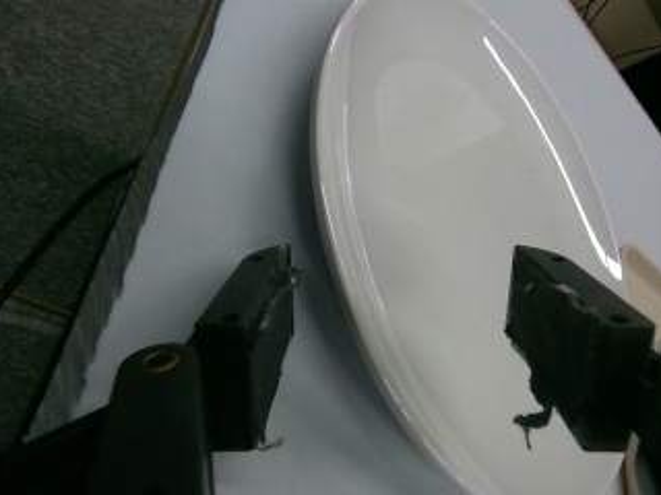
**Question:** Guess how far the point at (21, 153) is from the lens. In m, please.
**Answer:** 0.557

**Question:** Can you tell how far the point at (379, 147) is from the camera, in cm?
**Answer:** 15.2

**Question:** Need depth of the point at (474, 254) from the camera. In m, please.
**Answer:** 0.172

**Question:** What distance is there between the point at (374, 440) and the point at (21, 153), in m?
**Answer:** 0.603

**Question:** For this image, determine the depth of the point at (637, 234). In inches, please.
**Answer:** 13.1

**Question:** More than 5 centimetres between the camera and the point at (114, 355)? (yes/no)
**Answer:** Yes.

